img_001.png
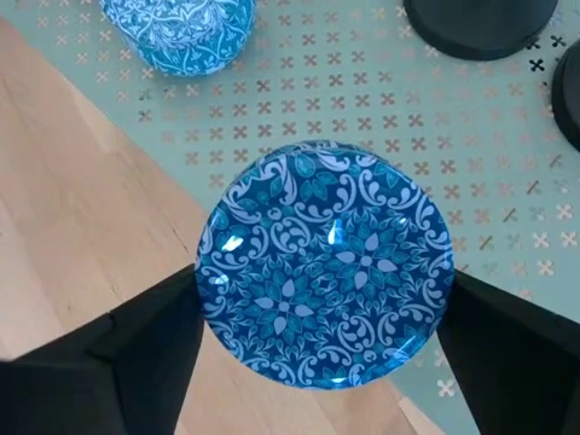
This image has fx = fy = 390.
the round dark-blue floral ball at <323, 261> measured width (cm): 6
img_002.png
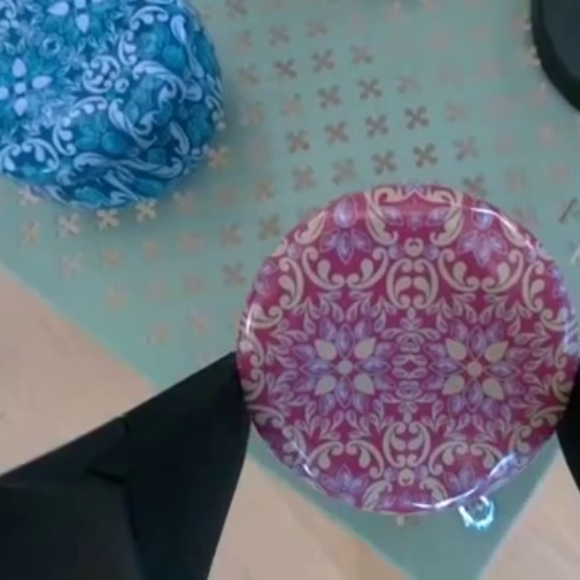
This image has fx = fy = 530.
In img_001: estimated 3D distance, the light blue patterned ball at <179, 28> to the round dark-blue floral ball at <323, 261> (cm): 12
